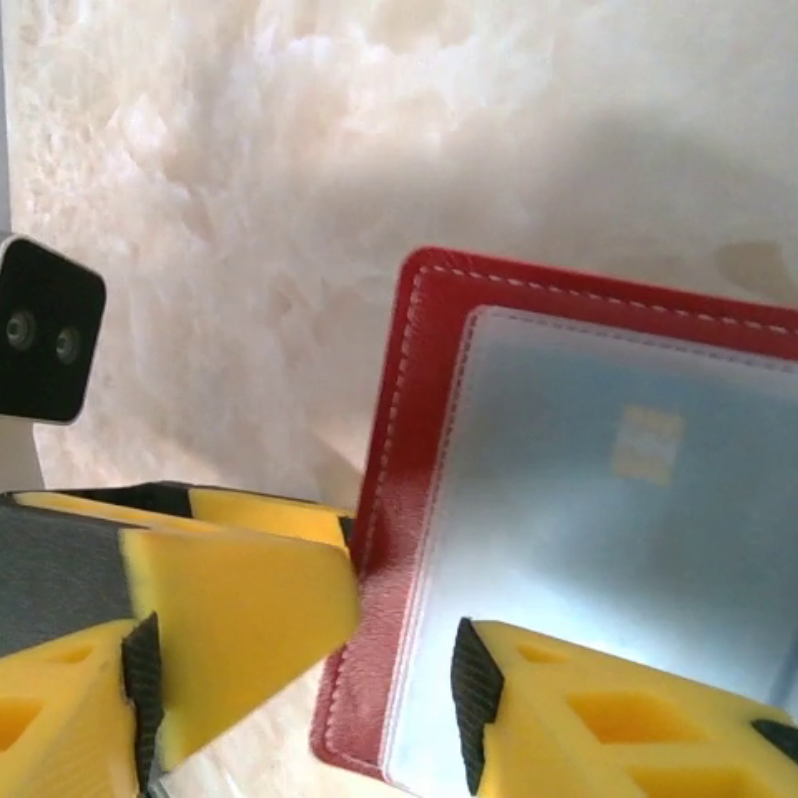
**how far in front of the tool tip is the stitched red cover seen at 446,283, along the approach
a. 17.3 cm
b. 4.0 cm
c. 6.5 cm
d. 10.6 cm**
b

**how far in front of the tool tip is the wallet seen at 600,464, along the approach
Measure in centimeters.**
1.9 cm

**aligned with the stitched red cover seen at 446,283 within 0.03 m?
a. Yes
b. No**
b

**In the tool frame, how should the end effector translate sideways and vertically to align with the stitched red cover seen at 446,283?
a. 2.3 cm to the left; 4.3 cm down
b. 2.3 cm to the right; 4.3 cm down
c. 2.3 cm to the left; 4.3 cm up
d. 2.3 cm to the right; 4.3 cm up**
d

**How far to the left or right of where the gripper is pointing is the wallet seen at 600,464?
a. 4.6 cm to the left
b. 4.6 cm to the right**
b

